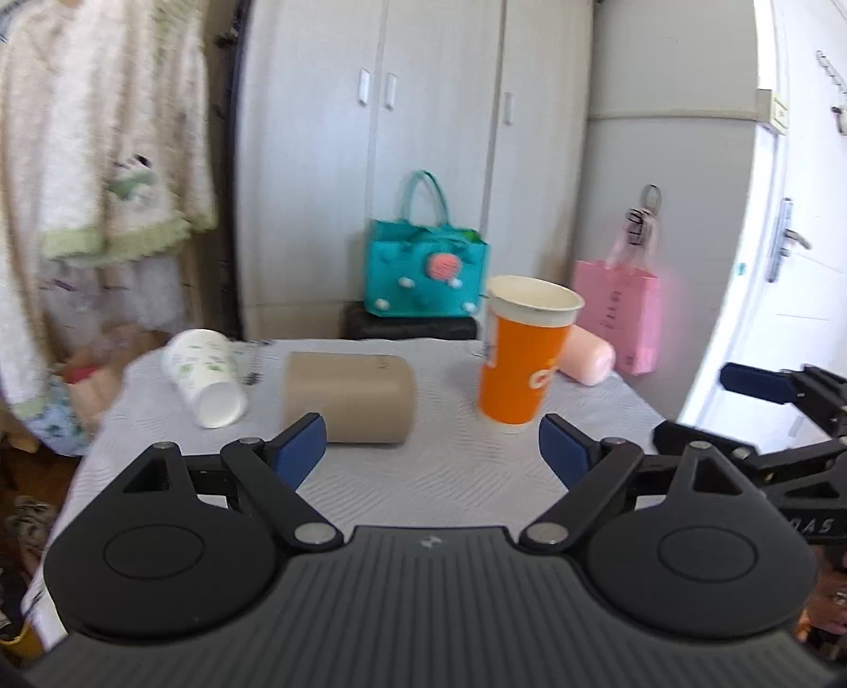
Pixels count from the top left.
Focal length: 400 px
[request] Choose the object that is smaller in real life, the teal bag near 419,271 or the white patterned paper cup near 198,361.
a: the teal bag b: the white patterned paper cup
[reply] b
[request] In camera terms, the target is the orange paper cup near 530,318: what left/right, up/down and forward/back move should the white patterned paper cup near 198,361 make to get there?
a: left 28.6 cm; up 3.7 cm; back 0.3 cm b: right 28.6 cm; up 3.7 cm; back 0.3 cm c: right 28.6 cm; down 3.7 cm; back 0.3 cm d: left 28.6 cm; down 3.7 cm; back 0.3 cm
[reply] b
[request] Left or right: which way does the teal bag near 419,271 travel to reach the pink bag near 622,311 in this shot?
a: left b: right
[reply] b
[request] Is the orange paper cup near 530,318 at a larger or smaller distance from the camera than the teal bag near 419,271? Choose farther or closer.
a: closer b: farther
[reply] a
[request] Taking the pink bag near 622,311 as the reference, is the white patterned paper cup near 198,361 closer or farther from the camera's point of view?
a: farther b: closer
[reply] b
